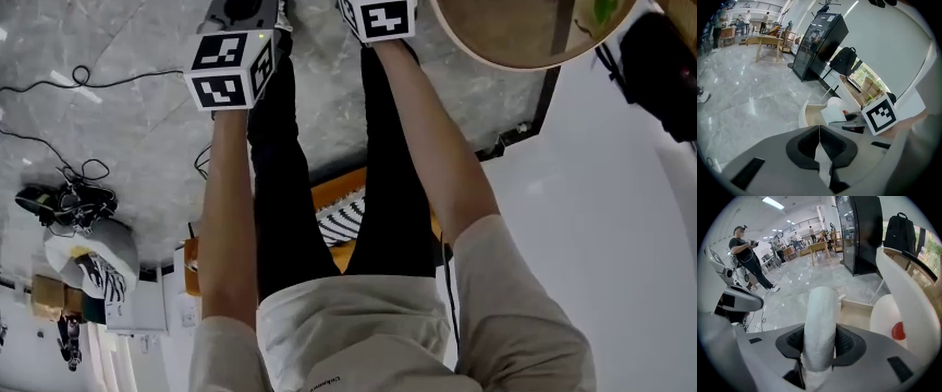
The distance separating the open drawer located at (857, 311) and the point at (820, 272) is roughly 0.917 meters.
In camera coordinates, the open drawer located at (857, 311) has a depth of 0.346 meters.
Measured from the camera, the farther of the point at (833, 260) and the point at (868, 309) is the point at (833, 260).
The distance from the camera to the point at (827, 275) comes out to 0.921 meters.
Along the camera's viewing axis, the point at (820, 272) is 1.053 meters out.
